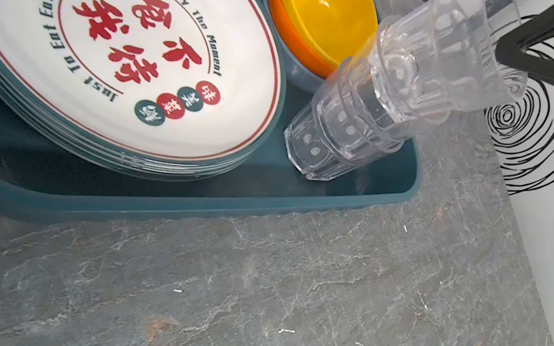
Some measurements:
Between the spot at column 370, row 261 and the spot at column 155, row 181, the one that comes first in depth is the spot at column 155, row 181.
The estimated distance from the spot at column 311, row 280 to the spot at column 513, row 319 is 38 centimetres.
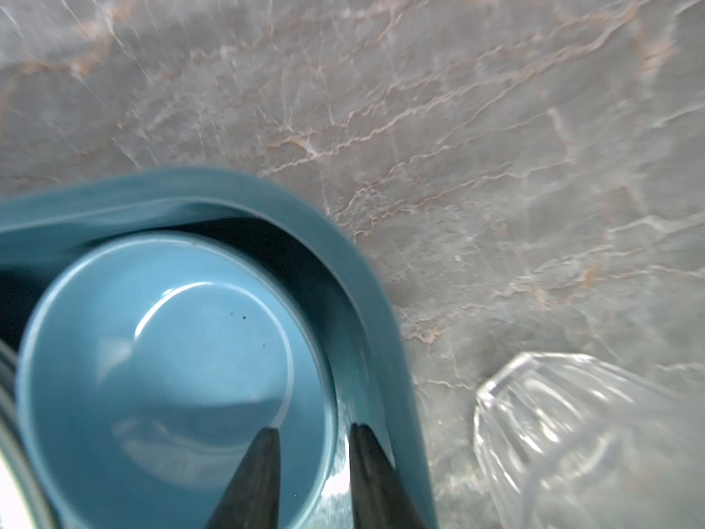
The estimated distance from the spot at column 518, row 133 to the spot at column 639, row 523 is 17 centimetres.
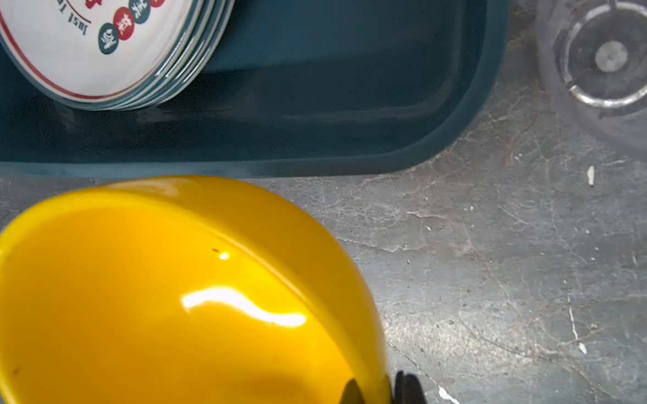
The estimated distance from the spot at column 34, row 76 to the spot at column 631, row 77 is 35 centimetres.
